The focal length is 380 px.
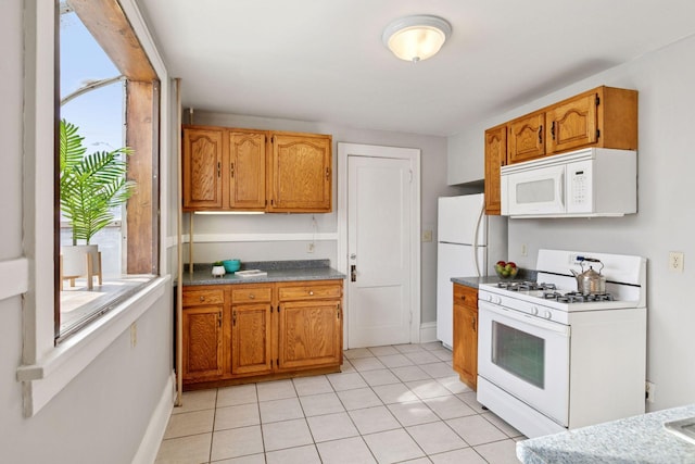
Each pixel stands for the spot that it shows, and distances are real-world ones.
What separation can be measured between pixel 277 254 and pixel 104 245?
2.11 meters

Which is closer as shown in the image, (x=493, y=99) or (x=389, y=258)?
(x=493, y=99)

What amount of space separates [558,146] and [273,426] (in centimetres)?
272

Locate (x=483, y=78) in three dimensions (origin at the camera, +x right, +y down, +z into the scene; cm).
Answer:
(99, -111, 277)

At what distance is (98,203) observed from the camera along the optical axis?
1573 mm

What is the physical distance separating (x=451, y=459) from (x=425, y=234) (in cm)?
258

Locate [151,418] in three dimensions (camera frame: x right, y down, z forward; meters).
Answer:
(-1.14, 1.09, 2.22)

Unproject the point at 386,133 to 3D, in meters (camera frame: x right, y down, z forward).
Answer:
(0.43, -1.11, 4.30)

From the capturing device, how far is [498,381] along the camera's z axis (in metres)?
2.66

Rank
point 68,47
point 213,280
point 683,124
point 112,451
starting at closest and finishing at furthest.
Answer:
point 68,47
point 112,451
point 683,124
point 213,280

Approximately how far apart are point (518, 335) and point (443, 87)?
1.89m

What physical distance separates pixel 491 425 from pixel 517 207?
157cm

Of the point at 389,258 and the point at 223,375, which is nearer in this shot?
the point at 223,375

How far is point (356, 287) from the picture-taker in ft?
13.8

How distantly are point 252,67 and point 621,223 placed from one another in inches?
106

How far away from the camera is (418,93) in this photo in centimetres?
311

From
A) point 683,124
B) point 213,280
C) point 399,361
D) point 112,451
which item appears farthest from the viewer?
point 399,361

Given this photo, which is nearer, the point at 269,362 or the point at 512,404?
the point at 512,404

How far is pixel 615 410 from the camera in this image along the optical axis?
88.4 inches

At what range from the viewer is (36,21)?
3.05 feet

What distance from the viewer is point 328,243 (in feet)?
13.4

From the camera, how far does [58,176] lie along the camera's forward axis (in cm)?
112

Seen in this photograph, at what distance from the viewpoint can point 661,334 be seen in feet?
7.46
